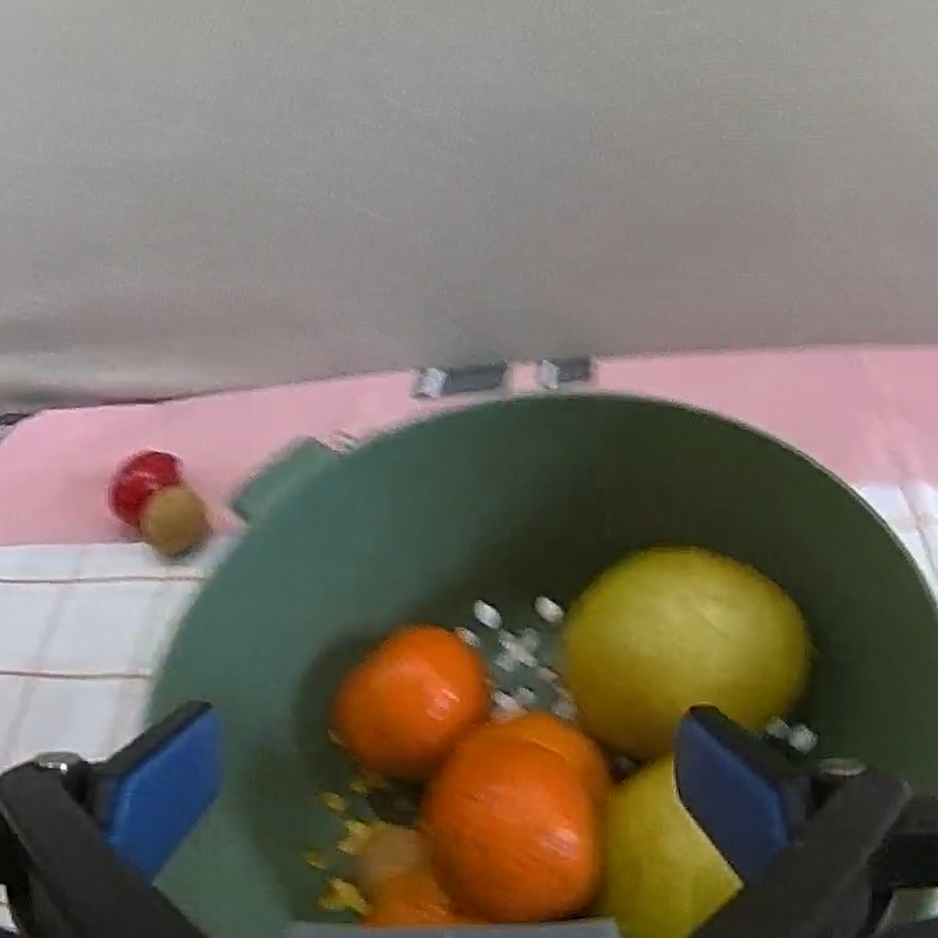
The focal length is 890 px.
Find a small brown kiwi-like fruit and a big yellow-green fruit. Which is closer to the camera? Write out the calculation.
Small brown kiwi-like fruit: at (172, 520), depth ≈ 34.2 cm
Big yellow-green fruit: at (676, 627), depth ≈ 22.1 cm
Compare the depths: 22.1 < 34.2
Closer: big yellow-green fruit
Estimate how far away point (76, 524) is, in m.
0.377
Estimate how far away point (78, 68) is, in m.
0.394
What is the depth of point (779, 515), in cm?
22.5
